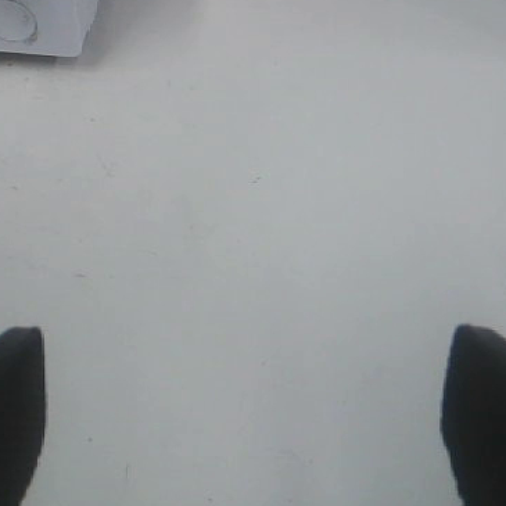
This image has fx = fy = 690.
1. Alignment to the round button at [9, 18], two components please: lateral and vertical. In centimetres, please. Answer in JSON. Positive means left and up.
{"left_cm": 16, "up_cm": 1}
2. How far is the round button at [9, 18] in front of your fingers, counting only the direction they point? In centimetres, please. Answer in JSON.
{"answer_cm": 40}
